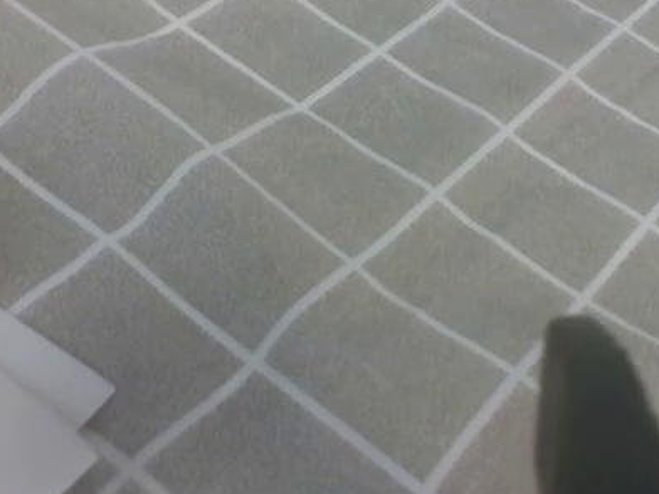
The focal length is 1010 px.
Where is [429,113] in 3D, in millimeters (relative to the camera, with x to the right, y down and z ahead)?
(29, -39, 291)

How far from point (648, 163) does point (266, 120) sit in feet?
0.37

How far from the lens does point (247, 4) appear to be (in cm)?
30.9

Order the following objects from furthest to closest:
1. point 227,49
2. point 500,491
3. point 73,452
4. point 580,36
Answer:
point 580,36, point 227,49, point 73,452, point 500,491

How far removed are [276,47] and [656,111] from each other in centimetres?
12.0

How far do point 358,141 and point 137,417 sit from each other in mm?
100

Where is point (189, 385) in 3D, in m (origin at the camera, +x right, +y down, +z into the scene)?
(-0.031, 0.031, 0.228)

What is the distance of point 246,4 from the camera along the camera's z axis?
0.31 m

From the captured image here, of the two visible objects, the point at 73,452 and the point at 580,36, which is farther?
the point at 580,36

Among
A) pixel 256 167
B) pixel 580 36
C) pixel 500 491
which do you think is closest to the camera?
pixel 500 491

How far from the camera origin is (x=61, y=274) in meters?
0.24

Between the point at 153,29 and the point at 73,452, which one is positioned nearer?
the point at 73,452

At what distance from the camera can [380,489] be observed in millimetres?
217

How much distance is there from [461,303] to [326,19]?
106 mm

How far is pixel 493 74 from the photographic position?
1.008 ft

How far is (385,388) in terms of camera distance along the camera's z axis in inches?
9.15

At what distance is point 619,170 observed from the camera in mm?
293

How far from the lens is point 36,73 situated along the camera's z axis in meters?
0.28

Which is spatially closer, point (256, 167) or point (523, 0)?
point (256, 167)

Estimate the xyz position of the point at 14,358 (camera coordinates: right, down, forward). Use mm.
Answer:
(-68, 24, 221)

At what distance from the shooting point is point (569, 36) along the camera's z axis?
327mm

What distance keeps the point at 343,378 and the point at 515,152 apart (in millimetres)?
94

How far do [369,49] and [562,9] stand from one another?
0.08 m
